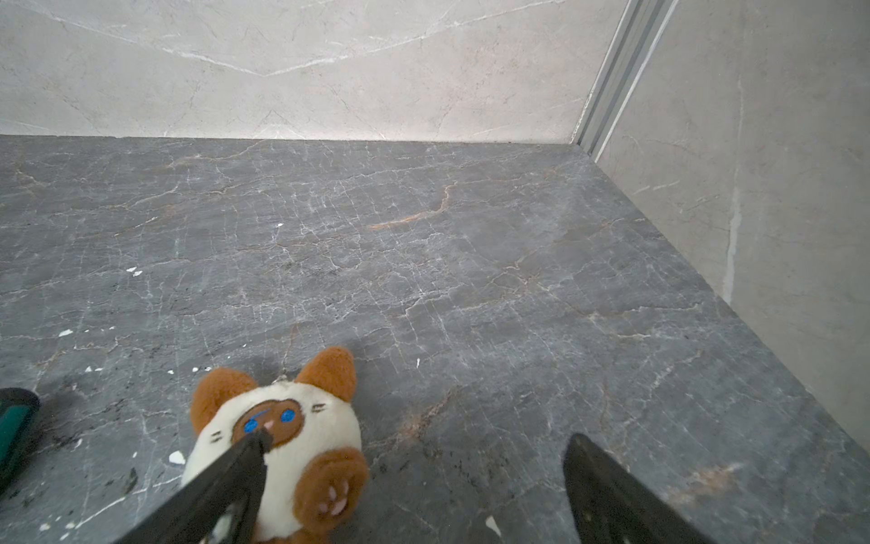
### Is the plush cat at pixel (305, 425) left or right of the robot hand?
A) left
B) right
A

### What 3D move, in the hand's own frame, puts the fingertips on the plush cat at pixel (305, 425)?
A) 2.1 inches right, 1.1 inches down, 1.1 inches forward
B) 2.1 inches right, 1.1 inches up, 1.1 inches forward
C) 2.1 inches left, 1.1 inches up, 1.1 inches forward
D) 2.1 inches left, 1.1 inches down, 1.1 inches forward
D

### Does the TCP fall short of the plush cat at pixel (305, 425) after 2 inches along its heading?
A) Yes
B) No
B

